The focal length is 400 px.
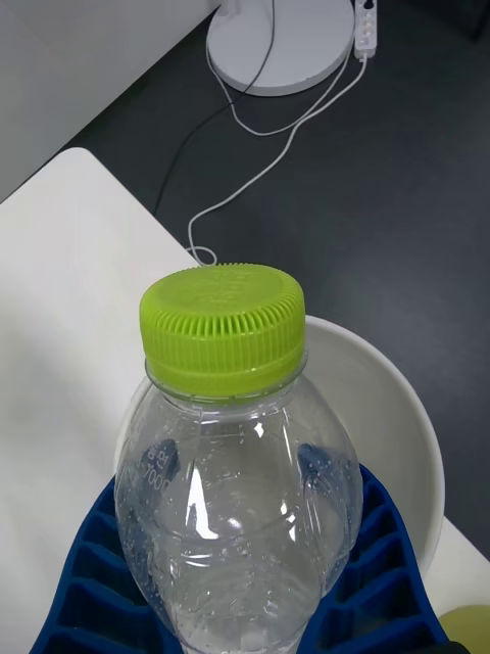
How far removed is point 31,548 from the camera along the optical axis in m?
0.490

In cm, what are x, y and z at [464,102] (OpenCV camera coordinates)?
(76.7, -78.1, 135.9)

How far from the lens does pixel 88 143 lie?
5.290ft

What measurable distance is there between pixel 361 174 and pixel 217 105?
0.633 meters

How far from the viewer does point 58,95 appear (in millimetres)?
1449

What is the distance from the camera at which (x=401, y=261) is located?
1.250 metres

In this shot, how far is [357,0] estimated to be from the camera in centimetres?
151.3

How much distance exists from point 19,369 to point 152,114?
54.31 inches

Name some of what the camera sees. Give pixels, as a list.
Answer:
- yellow-green cap [222, 328]

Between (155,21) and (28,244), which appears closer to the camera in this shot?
(28,244)

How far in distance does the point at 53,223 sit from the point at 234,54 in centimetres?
132.7

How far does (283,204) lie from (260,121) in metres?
0.376

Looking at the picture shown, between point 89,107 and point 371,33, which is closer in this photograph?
point 371,33

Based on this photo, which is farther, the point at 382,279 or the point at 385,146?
the point at 385,146

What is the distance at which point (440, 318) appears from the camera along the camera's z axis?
1.185 metres

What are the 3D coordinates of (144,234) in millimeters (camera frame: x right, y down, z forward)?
(-139, -139, 580)

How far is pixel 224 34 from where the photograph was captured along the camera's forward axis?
158.2 centimetres

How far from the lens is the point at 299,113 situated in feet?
4.811
